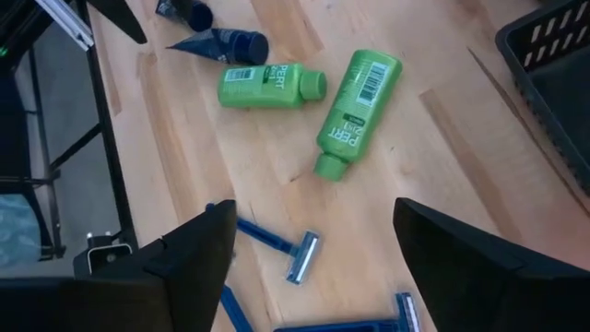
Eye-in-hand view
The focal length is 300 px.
Operator: To approach the green bottle near (373, 70) from its side facing toward the gripper, should you come in from the left or right, in the camera's view?
[a] left
[b] right
Robot: [a] left
Operator: With pixel columns counted from the left edge, is the centre column minus the black bin near (544, 41)'s column positive or negative?
[a] negative
[b] positive
Robot: [a] negative
